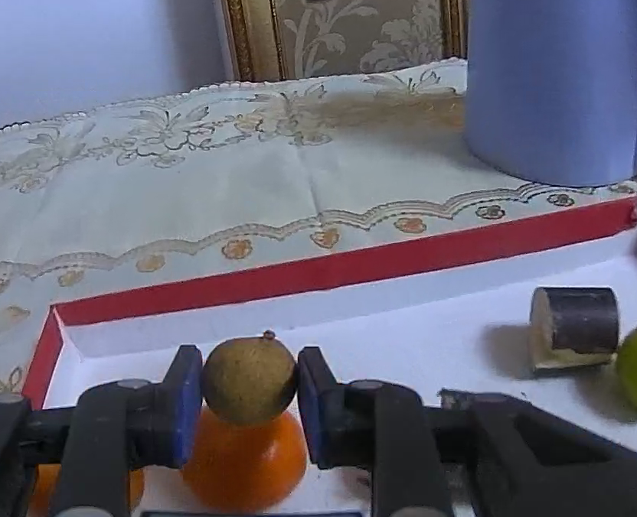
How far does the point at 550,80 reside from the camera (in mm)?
335

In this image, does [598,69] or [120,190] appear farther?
[120,190]

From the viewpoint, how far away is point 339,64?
0.869 meters

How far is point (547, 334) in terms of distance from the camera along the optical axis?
0.220 m

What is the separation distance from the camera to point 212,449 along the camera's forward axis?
182 mm

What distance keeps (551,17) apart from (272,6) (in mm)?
555

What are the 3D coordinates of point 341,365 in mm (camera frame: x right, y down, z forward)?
(11, 47, 251)

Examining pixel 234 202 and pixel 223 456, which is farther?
pixel 234 202

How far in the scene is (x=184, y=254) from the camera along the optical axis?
33.8 centimetres

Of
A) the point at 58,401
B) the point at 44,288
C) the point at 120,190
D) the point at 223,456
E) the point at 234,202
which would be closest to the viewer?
the point at 223,456

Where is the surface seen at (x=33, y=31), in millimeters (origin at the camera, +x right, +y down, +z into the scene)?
(-444, -357, 767)

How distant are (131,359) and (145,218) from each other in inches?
5.59

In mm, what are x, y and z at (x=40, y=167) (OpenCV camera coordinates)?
(-252, -81, 472)

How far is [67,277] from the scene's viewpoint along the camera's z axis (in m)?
0.328

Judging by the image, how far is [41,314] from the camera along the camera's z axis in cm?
29.8

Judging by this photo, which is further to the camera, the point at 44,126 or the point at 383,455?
the point at 44,126

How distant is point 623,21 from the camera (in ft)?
1.000

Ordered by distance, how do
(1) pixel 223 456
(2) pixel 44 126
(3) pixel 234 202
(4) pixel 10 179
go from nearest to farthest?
1. (1) pixel 223 456
2. (3) pixel 234 202
3. (4) pixel 10 179
4. (2) pixel 44 126

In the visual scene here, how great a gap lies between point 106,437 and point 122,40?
34.58 inches

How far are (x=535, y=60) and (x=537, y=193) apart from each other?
8.8 cm

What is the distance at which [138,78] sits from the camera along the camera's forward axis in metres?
0.862

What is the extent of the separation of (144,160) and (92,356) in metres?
0.235

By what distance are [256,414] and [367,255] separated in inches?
5.63
